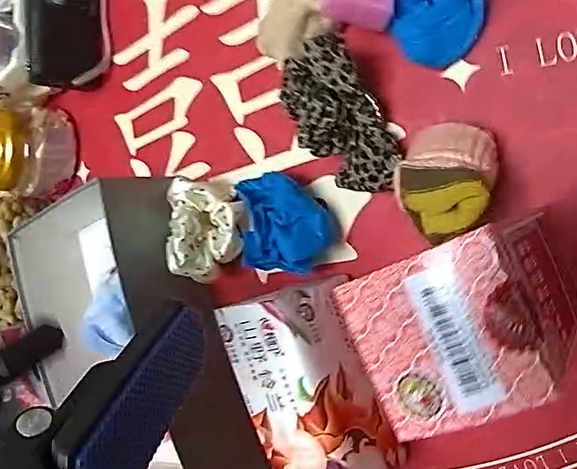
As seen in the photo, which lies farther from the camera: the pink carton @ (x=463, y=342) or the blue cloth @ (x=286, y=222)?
the blue cloth
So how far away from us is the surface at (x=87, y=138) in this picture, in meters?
0.583 m
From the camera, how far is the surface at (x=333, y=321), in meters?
0.357 m
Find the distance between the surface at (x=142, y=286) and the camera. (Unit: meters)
0.425 m
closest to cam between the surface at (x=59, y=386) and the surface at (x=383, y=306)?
the surface at (x=383, y=306)
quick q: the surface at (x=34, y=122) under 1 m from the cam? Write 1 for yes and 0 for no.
1
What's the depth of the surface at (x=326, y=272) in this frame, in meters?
0.414 m
